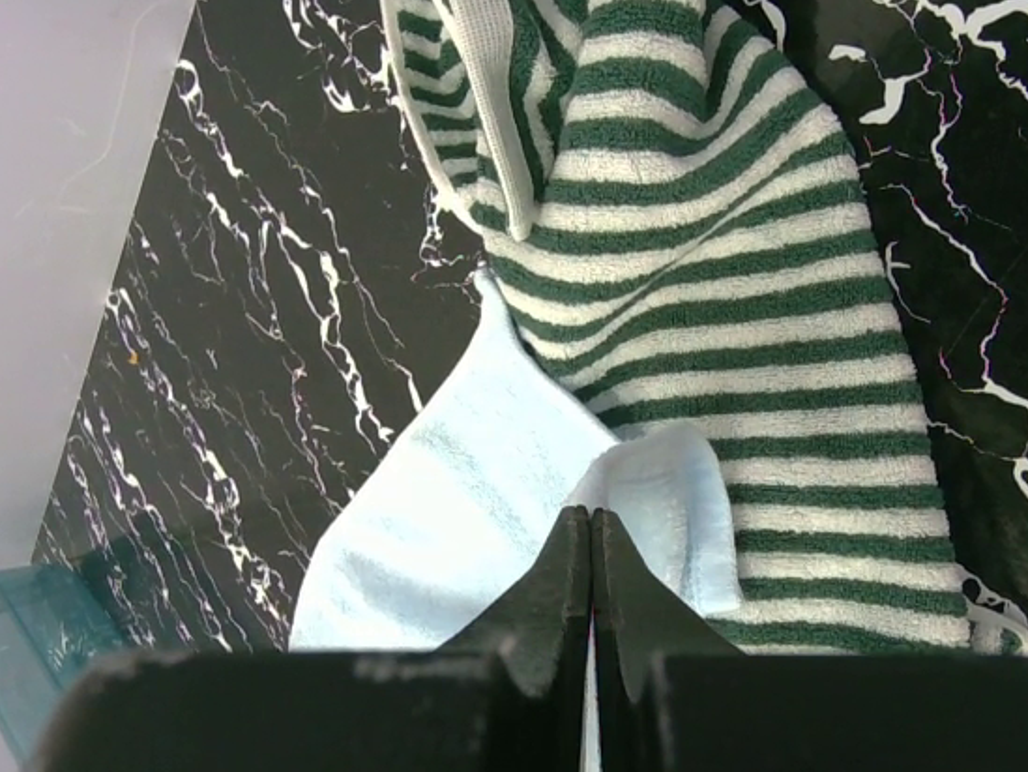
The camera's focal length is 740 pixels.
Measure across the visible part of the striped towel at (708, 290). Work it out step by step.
True size ≈ 11.9 cm
Edges: (558, 380), (863, 199)
Size in the image = √((863 - 558)² + (380 - 199)²) = 355 px
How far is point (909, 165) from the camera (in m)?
0.221
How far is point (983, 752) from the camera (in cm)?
3.1
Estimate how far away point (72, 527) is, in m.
0.762
